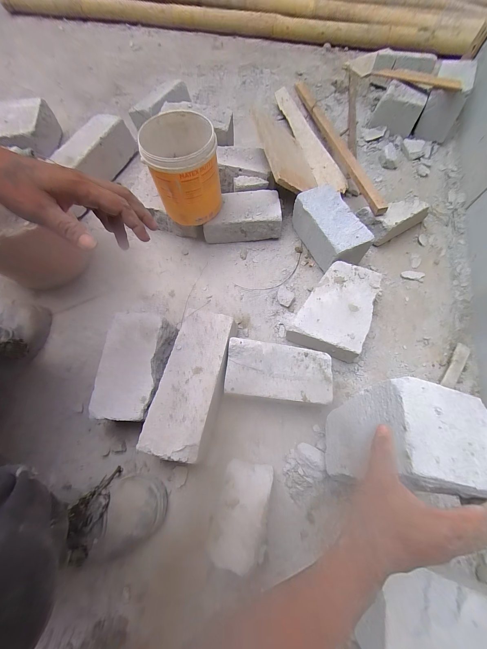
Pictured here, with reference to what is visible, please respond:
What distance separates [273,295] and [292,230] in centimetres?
22.0

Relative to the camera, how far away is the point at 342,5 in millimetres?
1041

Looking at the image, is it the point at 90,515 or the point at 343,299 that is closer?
the point at 90,515

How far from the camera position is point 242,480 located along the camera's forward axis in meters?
0.359

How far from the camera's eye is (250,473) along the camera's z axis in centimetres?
36.3

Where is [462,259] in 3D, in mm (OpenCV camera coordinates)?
(581, -173, 628)

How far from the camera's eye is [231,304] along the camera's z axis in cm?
59.7

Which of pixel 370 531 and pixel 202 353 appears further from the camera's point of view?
pixel 202 353

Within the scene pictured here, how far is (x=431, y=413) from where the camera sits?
24.7 cm

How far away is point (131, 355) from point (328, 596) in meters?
0.405

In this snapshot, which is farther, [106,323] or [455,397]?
[106,323]

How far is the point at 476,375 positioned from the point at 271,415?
45.0 centimetres

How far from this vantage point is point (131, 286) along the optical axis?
61.9cm

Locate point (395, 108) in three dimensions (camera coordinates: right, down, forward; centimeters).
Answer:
(49.4, -70.3, 77.0)

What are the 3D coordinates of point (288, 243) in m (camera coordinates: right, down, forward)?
(0.129, -0.230, 0.670)

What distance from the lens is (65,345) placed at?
0.569 meters

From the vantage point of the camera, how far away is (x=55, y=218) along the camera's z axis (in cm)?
22.9

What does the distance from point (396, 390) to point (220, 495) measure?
0.291 meters

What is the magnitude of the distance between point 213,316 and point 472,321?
1.969ft

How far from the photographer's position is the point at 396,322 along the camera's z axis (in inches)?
22.32

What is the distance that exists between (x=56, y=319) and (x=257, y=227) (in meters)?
0.559

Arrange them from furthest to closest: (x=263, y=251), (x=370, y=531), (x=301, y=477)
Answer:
(x=263, y=251) > (x=301, y=477) > (x=370, y=531)

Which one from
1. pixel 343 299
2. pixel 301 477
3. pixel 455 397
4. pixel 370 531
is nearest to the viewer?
pixel 370 531
